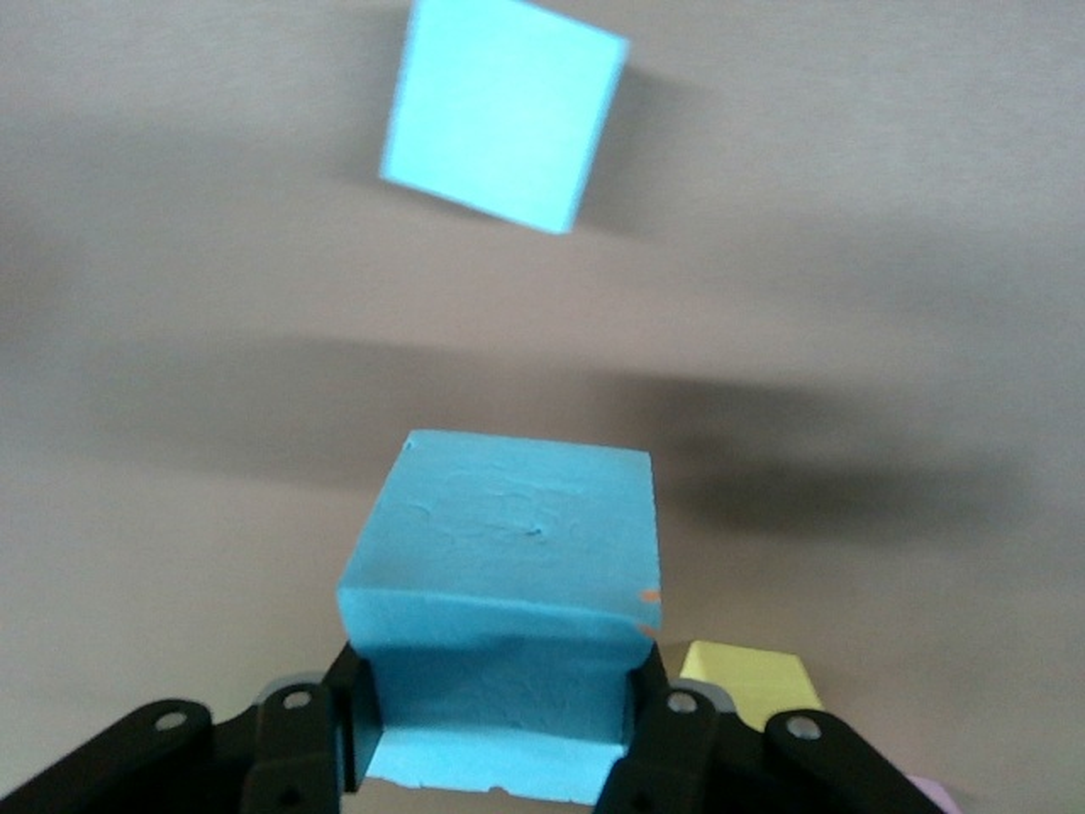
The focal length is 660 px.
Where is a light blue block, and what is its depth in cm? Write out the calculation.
Pixel: (506, 80)
Opposite edges: (401, 75), (597, 136)
Span in pixels = sqrt((597 - 401)^2 + (136 - 75)^2) = 205 px
Physical span: about 6.1 cm
Distance = focal length * physical span / span in pixels = 660 * 6.1 / 205 = 19.6 cm
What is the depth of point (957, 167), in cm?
25.6
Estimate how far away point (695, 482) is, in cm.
31.5
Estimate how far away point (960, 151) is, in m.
0.253
